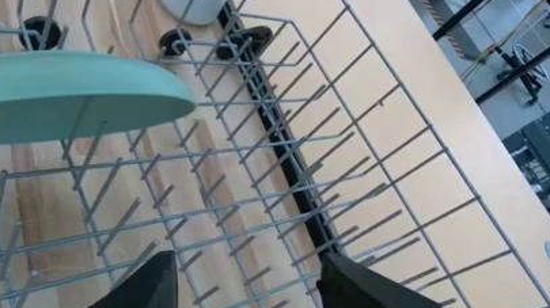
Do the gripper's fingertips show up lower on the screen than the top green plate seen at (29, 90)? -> Yes.
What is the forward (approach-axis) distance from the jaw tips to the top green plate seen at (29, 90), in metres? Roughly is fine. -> 0.12 metres in the pointing direction.
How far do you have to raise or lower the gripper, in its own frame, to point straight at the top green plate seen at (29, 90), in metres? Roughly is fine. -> The up/down move of the end effector in its own frame that lines it up with the top green plate seen at (29, 90) is 0.03 metres up.
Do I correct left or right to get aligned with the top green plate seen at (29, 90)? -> For the top green plate seen at (29, 90), it's left.
